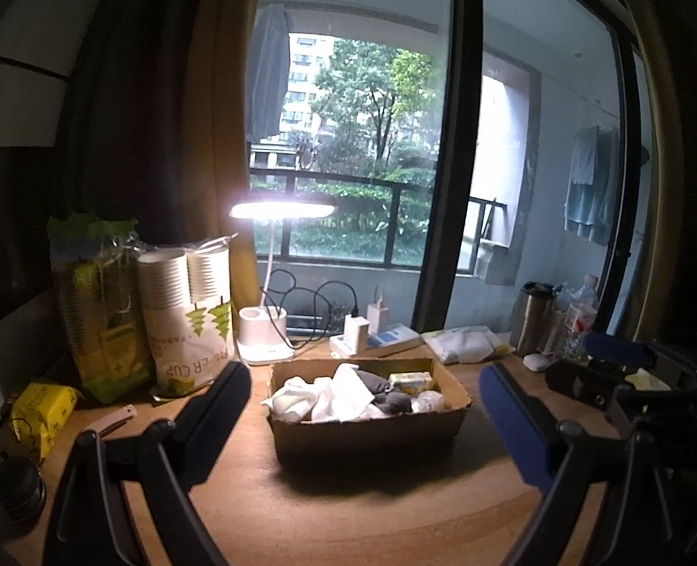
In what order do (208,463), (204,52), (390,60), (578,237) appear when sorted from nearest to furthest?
1. (208,463)
2. (204,52)
3. (390,60)
4. (578,237)

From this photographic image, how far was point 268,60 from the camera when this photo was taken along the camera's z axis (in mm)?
531

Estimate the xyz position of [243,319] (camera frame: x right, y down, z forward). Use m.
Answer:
(-0.192, 0.066, 0.525)

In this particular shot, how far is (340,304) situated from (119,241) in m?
0.550

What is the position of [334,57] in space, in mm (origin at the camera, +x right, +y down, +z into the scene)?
(-40, -536, 566)

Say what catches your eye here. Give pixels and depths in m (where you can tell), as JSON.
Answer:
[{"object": "shallow cardboard box", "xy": [364, 437], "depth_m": 0.330}, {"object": "white mesh cloth", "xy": [462, 344]}, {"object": "grey sock", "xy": [390, 397], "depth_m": 0.334}, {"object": "lit desk lamp", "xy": [267, 339], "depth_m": 0.542}, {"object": "yellow tissue pack", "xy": [411, 381], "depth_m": 0.432}]

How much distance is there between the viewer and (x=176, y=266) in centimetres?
34.7

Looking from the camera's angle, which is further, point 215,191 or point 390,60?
point 390,60

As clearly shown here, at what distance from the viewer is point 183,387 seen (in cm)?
38.3

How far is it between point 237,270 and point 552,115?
1.444 meters

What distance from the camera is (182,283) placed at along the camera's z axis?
36.2cm

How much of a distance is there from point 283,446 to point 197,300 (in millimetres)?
235

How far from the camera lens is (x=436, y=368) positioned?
0.457 meters

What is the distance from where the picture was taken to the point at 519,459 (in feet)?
0.248

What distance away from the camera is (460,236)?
2.285 ft

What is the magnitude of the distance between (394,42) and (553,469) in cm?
83.8

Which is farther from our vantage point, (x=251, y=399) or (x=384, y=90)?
(x=384, y=90)

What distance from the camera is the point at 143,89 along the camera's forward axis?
34.7cm
